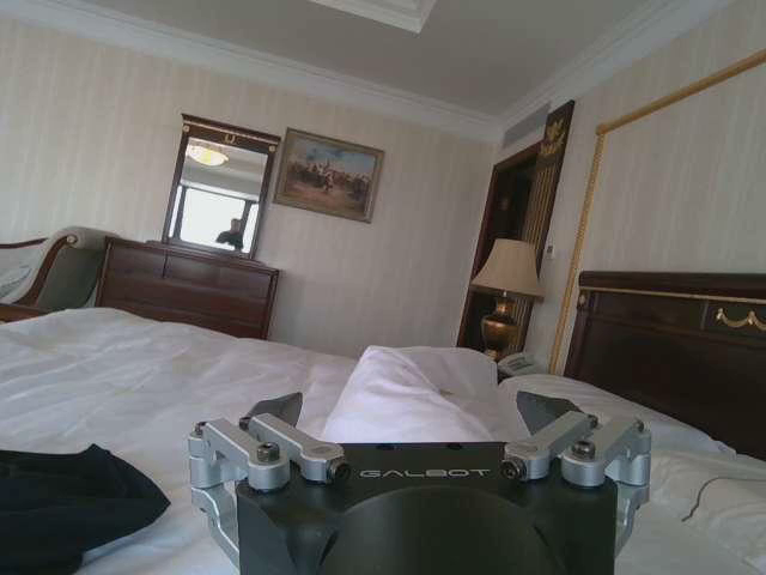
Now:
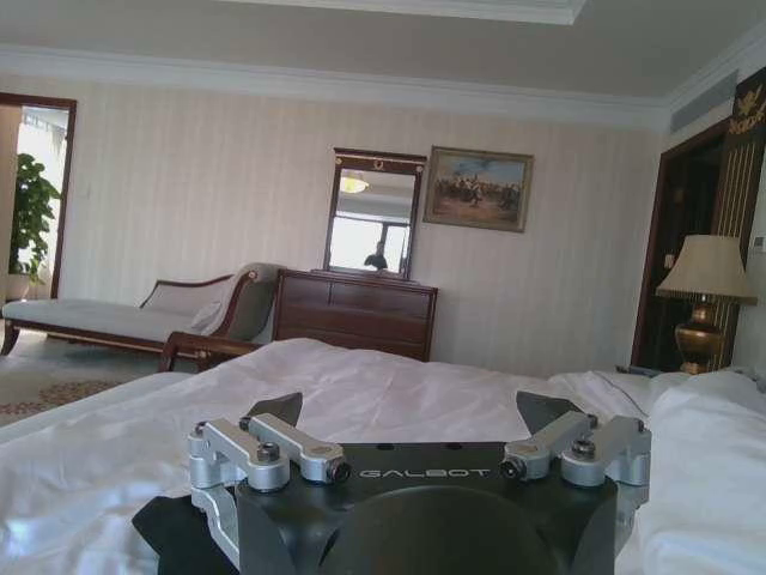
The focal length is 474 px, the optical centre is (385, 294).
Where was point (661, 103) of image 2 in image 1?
[497, 120]
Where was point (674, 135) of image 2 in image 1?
[504, 150]
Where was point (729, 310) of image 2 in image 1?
[525, 306]
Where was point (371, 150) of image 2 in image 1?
[223, 122]
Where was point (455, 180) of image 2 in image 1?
[308, 164]
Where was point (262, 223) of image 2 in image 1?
[93, 184]
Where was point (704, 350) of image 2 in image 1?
[502, 339]
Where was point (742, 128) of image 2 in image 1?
[548, 152]
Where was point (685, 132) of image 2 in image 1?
[511, 148]
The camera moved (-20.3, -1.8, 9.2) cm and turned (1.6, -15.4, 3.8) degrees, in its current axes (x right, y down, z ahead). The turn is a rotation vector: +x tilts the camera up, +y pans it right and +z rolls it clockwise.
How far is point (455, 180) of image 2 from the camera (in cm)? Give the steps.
In image 1: (308, 164)
Lens distortion: small
With the camera's turn undone = (308, 164) rotated by (-1.6, 15.4, -3.8) degrees = (428, 180)
Shift in x = 428 - 455 = -27 px
Pixels from centre = 428 - 385 = 43 px
Depth = (focal length * move right - pixels from centre * move ahead) / shift = (474 * (-20.3) - 43 * 9.2) / (-27) = (-9622.2 - 395.6) / (-27) = -10017.8 / (-27) = 371.0 cm
